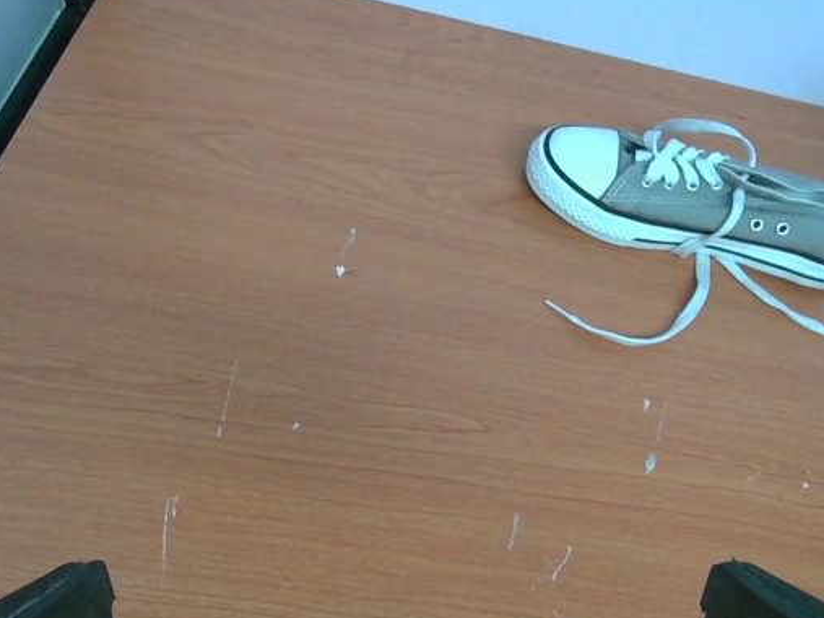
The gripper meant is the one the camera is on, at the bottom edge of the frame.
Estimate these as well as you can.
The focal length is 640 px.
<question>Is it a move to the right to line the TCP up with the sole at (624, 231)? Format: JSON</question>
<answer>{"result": true}</answer>
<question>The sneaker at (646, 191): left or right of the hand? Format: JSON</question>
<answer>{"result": "right"}</answer>
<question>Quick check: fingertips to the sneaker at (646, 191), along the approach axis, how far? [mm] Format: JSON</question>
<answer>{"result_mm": 357}</answer>
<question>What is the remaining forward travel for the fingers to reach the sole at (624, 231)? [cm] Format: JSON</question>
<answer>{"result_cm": 35.9}</answer>
